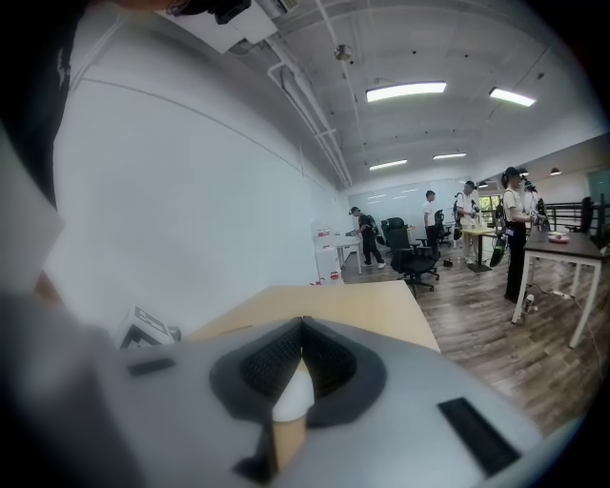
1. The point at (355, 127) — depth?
282 cm.
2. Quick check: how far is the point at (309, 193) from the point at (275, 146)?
94 cm.
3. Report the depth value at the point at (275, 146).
147 cm.
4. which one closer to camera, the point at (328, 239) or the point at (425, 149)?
The point at (328, 239).
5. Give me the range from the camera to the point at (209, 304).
67 cm.
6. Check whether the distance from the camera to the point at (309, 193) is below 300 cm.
Yes.
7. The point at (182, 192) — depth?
59 cm.
